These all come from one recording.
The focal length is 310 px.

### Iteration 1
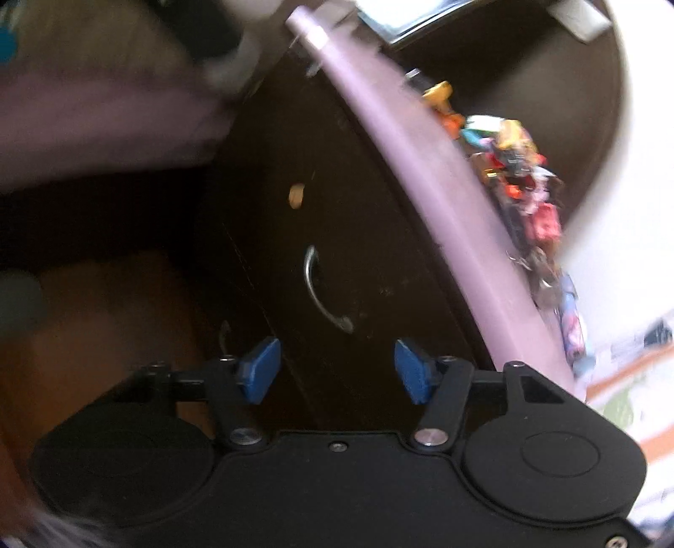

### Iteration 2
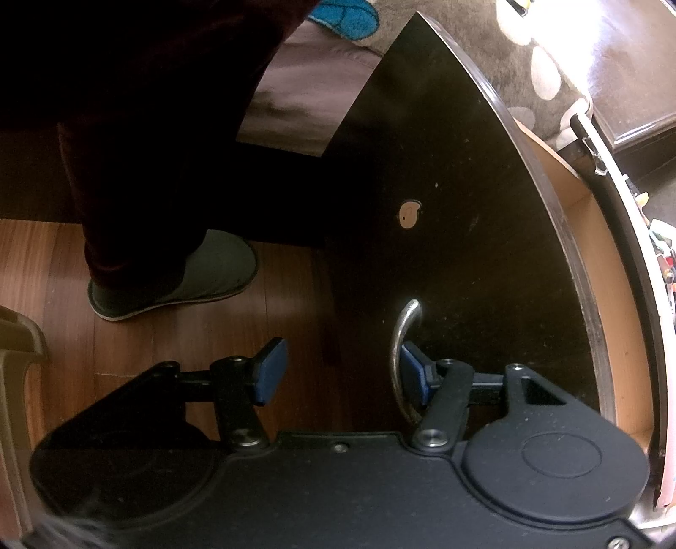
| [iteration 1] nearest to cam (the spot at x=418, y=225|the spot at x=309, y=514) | spot at x=309, y=514 |
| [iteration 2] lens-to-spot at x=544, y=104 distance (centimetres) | 26.4 |
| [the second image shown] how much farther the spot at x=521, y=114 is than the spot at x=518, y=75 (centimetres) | 3.6 |
